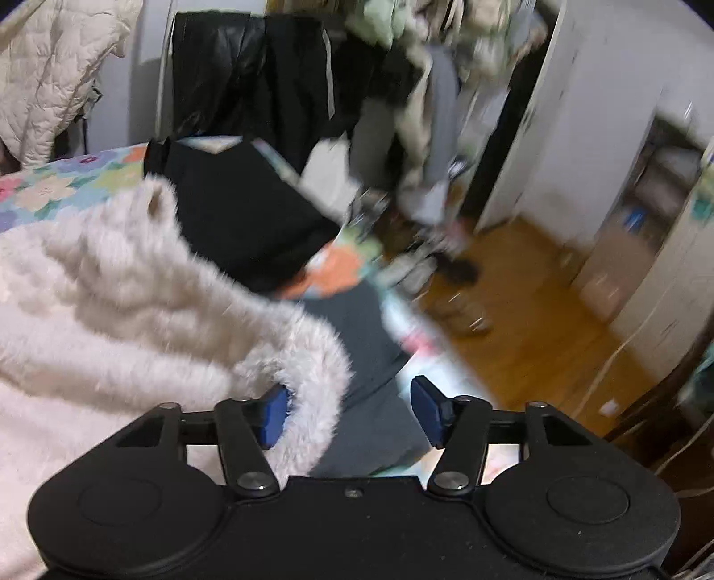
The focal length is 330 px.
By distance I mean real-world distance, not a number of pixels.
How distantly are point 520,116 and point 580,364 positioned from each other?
157.9 cm

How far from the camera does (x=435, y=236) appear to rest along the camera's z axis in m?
1.72

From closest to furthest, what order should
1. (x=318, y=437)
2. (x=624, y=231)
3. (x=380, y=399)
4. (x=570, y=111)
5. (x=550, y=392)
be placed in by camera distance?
(x=318, y=437)
(x=380, y=399)
(x=550, y=392)
(x=624, y=231)
(x=570, y=111)

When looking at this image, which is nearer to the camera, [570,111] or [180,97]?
[180,97]

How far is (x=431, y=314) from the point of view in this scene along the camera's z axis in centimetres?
141.3

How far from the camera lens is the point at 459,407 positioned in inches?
3.70

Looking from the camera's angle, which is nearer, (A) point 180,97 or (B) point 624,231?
(A) point 180,97

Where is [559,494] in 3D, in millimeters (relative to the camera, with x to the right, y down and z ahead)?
(39, 34, 46)

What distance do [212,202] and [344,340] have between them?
195 mm

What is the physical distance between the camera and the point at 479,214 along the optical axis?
7.326ft

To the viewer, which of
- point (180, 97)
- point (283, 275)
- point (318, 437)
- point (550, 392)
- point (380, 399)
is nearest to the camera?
point (318, 437)

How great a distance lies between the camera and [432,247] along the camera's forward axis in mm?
1671

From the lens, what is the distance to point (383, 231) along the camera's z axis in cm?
160.4

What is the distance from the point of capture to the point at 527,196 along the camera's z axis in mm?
2477

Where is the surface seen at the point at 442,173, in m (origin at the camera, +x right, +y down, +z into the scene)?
(0.396, -0.594, 1.337)

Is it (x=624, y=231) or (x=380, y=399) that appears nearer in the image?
(x=380, y=399)

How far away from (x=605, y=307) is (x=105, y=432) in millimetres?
2493

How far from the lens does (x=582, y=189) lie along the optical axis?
6.569ft

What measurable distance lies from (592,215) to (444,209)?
138.4 cm

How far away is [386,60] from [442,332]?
1144 millimetres

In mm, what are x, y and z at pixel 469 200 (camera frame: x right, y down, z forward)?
(852, -790, 2221)

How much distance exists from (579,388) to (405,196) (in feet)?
4.12

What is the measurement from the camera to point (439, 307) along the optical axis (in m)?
1.46
